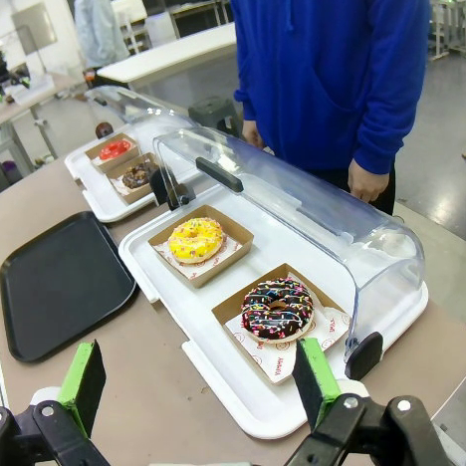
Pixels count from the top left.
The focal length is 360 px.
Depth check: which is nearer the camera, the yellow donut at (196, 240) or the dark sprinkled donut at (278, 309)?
The dark sprinkled donut
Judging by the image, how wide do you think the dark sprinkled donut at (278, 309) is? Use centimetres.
9.3 centimetres
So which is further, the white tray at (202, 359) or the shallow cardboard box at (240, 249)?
The shallow cardboard box
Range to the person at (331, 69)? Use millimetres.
585 millimetres
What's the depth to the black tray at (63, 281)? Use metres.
0.642 metres
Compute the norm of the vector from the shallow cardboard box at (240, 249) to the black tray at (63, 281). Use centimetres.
35.1 centimetres
